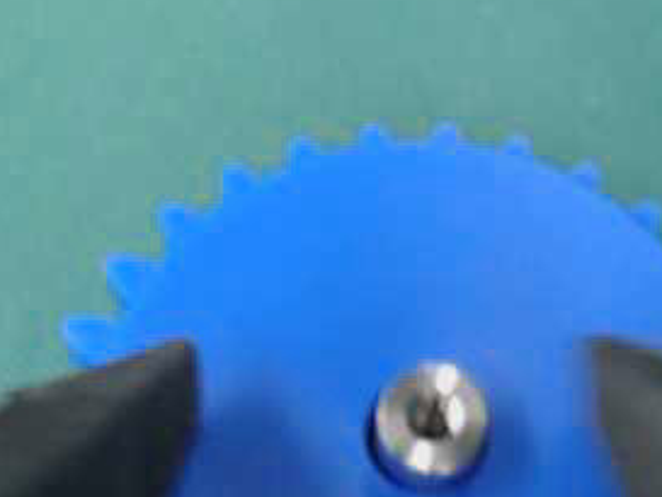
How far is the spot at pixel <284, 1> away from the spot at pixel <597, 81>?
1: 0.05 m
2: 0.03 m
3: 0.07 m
1
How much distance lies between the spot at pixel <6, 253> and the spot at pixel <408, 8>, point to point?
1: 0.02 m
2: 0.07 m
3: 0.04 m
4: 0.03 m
2
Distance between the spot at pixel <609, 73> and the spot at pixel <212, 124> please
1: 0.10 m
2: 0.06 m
2
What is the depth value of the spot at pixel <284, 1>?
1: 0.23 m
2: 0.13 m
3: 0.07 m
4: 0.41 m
1
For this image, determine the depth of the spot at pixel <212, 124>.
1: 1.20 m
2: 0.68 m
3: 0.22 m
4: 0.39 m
3
